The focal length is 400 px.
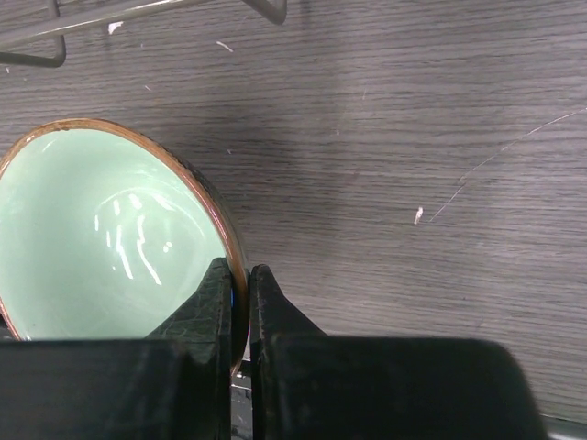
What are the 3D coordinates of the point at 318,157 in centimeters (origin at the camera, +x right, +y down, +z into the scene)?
(1.2, -3.1, 19.7)

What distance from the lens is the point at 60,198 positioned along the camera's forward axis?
157mm

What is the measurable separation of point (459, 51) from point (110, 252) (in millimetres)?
174

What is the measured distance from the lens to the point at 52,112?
22.5cm

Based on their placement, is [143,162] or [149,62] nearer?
[143,162]

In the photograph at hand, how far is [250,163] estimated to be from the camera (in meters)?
0.205

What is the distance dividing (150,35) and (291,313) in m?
0.175

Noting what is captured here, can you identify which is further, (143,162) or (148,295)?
(148,295)

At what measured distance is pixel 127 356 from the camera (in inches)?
1.26

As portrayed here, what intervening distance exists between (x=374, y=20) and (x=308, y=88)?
1.55 inches

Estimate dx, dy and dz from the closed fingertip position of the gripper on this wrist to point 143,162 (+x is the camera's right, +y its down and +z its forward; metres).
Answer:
(-0.039, -0.042, 0.001)

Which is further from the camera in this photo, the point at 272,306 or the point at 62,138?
the point at 62,138

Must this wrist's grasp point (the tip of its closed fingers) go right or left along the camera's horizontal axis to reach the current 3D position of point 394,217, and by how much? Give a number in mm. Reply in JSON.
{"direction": "right", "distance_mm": 67}

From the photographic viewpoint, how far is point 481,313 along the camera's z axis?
0.198 meters

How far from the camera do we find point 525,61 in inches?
6.64

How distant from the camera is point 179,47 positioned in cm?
19.9

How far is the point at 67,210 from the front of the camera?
6.34 inches

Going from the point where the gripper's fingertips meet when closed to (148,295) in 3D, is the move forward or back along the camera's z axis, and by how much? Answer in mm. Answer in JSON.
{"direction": "forward", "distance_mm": 26}

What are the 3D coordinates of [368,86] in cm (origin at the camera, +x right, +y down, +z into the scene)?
(3.3, -6.0, 18.4)

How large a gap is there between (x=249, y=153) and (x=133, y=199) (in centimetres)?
6.5

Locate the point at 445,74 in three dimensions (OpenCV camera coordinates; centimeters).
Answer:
(6.4, -6.2, 17.6)

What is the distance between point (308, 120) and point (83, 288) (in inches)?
5.20

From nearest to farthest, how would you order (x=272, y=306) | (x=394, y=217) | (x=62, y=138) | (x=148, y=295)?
(x=272, y=306)
(x=62, y=138)
(x=148, y=295)
(x=394, y=217)

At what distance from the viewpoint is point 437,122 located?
181 mm

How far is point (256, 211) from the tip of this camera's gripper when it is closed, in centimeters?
6.8

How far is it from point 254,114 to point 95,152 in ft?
0.272

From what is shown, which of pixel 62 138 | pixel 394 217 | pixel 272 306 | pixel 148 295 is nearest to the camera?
pixel 272 306
